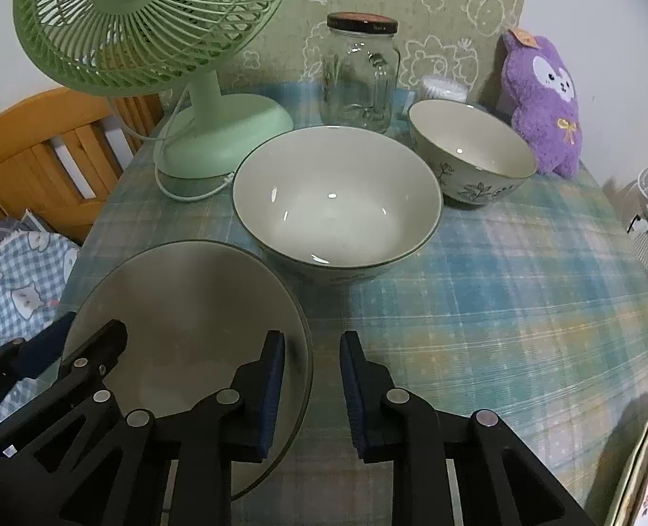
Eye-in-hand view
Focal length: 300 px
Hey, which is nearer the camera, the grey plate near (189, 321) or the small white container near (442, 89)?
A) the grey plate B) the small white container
A
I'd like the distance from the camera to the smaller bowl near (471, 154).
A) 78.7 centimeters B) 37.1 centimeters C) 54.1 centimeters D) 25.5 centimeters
D
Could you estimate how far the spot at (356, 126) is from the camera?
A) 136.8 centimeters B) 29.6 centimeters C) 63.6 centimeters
B
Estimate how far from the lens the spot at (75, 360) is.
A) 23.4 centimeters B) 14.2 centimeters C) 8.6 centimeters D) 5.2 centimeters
C
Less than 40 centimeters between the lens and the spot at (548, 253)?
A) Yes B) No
A
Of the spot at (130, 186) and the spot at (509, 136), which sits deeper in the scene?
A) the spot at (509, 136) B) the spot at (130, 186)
B
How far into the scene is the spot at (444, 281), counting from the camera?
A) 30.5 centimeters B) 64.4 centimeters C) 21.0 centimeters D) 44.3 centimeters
C
